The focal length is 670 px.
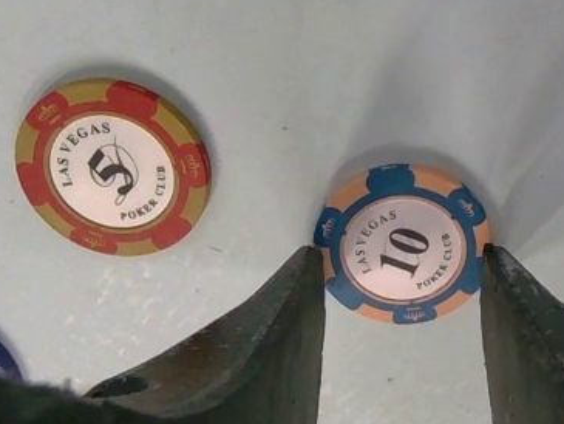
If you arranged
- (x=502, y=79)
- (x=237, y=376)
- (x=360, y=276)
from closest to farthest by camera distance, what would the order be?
1. (x=237, y=376)
2. (x=502, y=79)
3. (x=360, y=276)

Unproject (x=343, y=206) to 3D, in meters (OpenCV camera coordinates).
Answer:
(0.014, -0.001, 0.143)

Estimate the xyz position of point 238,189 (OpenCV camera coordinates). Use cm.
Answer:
(-0.9, -0.5, 14.8)

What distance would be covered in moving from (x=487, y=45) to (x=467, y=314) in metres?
0.065

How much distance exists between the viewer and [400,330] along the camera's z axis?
0.524 ft

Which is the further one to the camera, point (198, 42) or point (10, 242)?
point (10, 242)

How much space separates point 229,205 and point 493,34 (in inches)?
2.64

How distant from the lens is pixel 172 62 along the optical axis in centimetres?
13.7

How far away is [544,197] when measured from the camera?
13.8 centimetres

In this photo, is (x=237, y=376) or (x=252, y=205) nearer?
(x=237, y=376)

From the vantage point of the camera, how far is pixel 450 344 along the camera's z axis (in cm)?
16.0

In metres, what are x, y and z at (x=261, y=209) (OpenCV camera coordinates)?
(-0.004, -0.001, 0.150)

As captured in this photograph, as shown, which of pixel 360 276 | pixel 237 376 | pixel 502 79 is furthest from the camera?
pixel 360 276

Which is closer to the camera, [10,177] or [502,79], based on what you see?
[502,79]

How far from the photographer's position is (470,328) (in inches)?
6.17

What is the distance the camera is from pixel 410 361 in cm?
16.4

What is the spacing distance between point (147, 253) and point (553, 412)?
11.3 cm

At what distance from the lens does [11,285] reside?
169 millimetres

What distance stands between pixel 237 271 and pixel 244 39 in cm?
5.4

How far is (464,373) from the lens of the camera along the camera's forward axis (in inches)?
6.43

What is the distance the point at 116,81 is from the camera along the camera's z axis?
0.140 meters

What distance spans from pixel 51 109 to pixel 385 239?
7.3 cm

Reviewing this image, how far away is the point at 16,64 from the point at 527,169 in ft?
0.349
